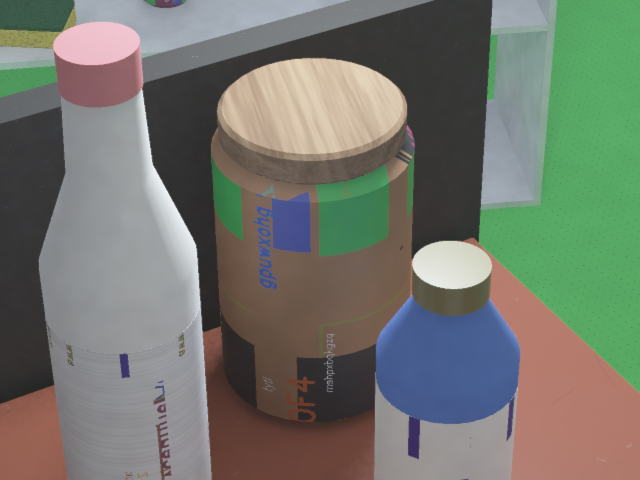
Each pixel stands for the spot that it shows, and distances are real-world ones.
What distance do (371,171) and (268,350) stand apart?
0.101 meters

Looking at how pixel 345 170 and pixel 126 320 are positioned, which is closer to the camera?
pixel 126 320

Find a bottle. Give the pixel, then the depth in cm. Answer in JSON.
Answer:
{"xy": [446, 374], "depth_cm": 64.1}

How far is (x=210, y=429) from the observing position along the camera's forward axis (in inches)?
30.26

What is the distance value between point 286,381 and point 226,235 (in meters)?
0.073

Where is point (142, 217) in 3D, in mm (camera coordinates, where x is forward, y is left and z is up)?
(615, 64, 8)

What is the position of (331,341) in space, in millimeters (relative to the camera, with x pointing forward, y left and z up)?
(736, -5, -44)

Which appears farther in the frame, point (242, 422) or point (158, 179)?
point (242, 422)

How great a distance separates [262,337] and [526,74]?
1.395 m

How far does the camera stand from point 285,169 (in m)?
0.688

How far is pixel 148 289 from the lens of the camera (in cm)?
62.2

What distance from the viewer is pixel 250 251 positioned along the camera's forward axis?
71.7cm

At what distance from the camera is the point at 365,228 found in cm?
70.7

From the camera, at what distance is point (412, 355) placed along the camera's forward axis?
64.5cm

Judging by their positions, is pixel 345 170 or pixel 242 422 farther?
pixel 242 422

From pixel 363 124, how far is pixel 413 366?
0.370 ft

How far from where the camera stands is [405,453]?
667 mm

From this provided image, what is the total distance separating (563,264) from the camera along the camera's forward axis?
2.011 metres
